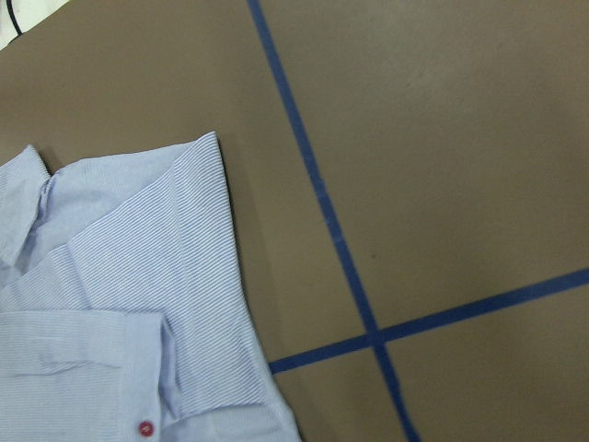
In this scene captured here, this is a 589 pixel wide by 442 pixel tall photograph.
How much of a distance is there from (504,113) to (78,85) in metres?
0.387

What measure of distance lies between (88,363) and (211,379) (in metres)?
0.134

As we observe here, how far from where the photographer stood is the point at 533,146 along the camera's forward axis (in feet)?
0.937

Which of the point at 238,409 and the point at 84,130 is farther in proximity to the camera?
the point at 84,130

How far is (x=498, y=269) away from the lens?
0.290 m

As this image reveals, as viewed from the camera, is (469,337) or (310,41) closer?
(469,337)

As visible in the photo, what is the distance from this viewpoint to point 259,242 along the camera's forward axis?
34.8 cm

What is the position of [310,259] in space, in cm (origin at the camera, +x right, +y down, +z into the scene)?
(1.2, 3.1, 33.3)

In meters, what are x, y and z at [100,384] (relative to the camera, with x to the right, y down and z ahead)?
(-0.177, 0.149, 0.386)

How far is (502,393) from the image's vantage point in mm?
285

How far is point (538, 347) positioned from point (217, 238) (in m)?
0.242

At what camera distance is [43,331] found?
417 millimetres

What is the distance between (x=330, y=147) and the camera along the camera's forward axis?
33.3 cm

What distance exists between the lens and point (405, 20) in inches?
12.51

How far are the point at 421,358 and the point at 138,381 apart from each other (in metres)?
0.236

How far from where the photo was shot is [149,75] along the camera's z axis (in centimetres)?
39.4

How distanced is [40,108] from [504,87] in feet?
1.426

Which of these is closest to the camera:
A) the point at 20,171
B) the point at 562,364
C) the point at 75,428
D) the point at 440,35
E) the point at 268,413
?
the point at 562,364

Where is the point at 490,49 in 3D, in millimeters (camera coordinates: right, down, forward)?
(137, -119, 297)

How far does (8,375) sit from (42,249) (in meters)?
0.136

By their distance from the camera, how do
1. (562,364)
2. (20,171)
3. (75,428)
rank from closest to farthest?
(562,364)
(75,428)
(20,171)

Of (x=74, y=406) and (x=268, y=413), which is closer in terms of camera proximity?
(x=268, y=413)

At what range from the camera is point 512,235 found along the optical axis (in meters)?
0.288
